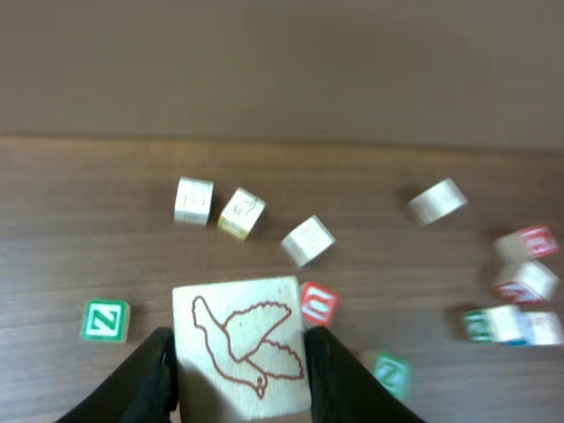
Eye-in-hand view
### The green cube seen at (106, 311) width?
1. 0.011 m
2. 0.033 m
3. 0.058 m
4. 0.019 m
2.

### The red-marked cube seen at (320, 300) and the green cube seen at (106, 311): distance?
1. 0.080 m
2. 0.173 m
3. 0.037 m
2.

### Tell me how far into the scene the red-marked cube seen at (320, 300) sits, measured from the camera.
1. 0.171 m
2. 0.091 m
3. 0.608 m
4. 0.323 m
4.

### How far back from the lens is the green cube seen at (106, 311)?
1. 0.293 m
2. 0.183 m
1.

